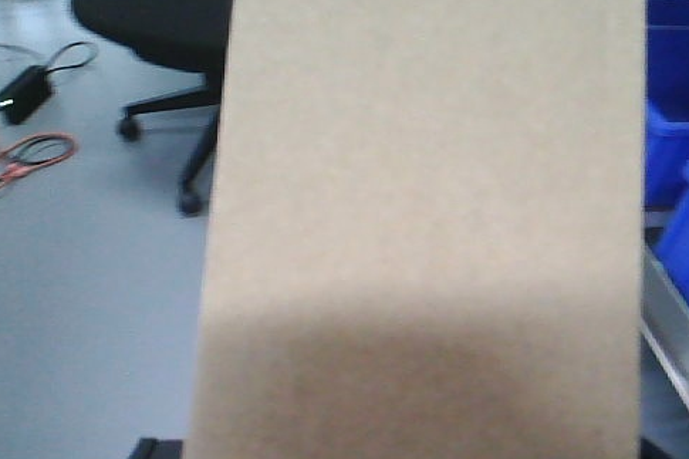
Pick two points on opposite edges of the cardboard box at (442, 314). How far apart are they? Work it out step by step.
Real span ≈ 4.8 cm
Endpoints: (202, 311), (638, 317)
Span in pixels = sqrt((638 - 202)^2 + (317 - 311)^2) = 436 px
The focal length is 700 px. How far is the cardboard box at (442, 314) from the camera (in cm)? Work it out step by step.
Distance from the camera = focal length * real span / span in pixels = 700 * 4.8 / 436 = 7.7 cm
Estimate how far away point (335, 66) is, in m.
0.083
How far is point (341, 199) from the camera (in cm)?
8.1
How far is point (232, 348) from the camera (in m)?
0.079
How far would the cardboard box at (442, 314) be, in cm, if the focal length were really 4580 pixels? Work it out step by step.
Distance from the camera = focal length * real span / span in pixels = 4580 * 4.8 / 436 = 50.4 cm
